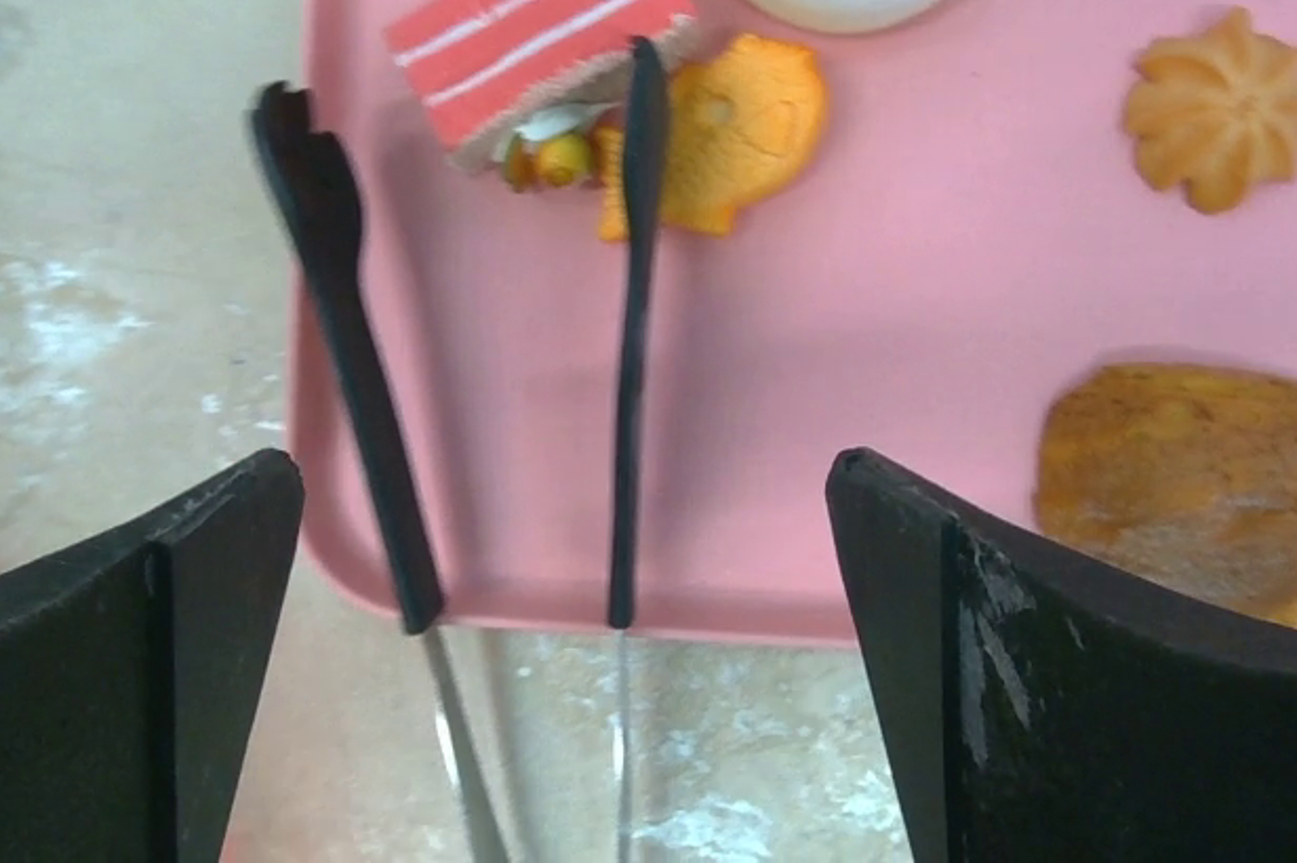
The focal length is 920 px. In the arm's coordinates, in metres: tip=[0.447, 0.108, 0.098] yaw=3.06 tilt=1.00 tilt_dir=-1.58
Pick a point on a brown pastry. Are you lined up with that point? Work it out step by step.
Brown pastry: pixel (1222, 106)
Going straight down, the gripper lands at: (602, 463)
Offset right in the picture: about 0.143 m
Offset up in the picture: about 0.081 m
Picture right, in the arm's axes = (cos(yaw), sin(yaw)) = (cos(3.06), sin(3.06)) = (-0.997, 0.082)
Picture up, in the arm's axes = (-sin(yaw), cos(yaw)) = (-0.082, -0.997)
Move = offset right * picture right + offset up * picture up = 0.143 * (-0.997, 0.082) + 0.081 * (-0.082, -0.997) = (-0.149, -0.069) m
Target = tip + move = (0.447, 0.108) + (-0.149, -0.069) = (0.298, 0.039) m
Distance to move = sqrt((-0.149)^2 + (-0.069)^2) = 0.164 m
Lined up (within 0.02 m)? 0.164 >= 0.02, so no
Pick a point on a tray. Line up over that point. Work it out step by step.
Tray: pixel (973, 262)
Going straight down, the gripper lands at: (602, 463)
Offset right in the picture: about 0.090 m
Offset up in the picture: about 0.049 m
Picture right, in the arm's axes = (cos(yaw), sin(yaw)) = (cos(3.06), sin(3.06)) = (-0.997, 0.082)
Picture up, in the arm's axes = (-sin(yaw), cos(yaw)) = (-0.082, -0.997)
Move = offset right * picture right + offset up * picture up = 0.090 * (-0.997, 0.082) + 0.049 * (-0.082, -0.997) = (-0.094, -0.041) m
Target = tip + move = (0.447, 0.108) + (-0.094, -0.041) = (0.353, 0.067) m
Distance to move = sqrt((-0.094)^2 + (-0.041)^2) = 0.103 m
Lined up before the move (within 0.02 m)? 0.103 >= 0.02, so no
